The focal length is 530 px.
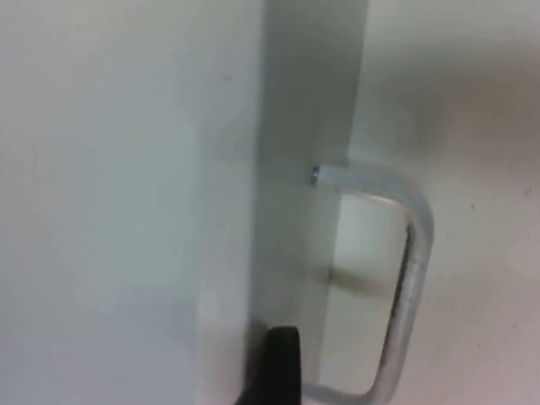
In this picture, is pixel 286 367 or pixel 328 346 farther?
pixel 328 346

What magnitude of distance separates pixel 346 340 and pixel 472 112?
0.085m

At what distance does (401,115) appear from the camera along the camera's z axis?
0.483 feet

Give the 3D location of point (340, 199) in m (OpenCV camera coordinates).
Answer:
(0.021, -0.001, 0.160)

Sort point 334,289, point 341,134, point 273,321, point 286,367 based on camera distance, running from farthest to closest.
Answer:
1. point 334,289
2. point 341,134
3. point 273,321
4. point 286,367

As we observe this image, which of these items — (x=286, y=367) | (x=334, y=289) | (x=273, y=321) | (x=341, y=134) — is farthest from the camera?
(x=334, y=289)

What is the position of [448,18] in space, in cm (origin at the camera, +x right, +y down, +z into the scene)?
(4.4, -4.5, 13.4)

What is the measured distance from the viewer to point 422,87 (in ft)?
0.467

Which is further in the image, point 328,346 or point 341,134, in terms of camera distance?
point 328,346

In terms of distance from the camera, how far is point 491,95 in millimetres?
135

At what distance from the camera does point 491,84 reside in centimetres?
13.4

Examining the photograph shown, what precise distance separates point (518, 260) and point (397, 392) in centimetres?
6.1

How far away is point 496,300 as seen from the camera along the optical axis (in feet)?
0.492

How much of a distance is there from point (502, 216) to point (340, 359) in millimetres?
75

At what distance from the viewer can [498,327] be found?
0.500ft

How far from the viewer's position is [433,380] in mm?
168

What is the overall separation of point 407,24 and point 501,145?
39 mm

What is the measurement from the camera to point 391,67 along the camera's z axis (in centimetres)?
14.5

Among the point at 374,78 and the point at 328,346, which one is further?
the point at 328,346

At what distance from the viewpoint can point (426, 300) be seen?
16.0 centimetres

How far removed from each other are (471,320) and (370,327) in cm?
3.2

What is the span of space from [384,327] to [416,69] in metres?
0.080

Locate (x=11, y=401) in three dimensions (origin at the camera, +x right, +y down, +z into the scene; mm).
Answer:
(-127, 98, 263)
